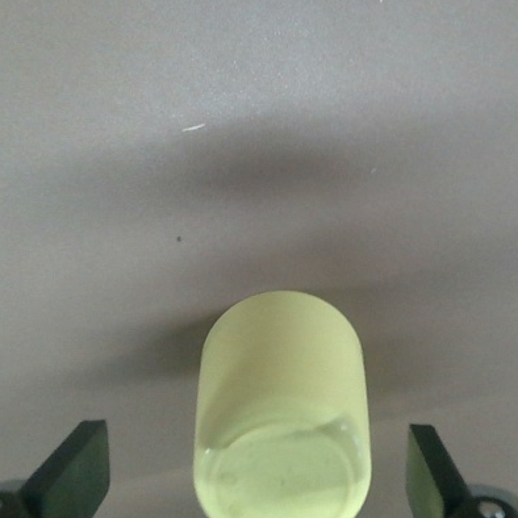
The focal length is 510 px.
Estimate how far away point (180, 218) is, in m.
0.22
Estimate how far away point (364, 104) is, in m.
0.21
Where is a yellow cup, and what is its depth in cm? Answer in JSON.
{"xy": [282, 439], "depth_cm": 15.4}
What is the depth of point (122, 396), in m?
0.24
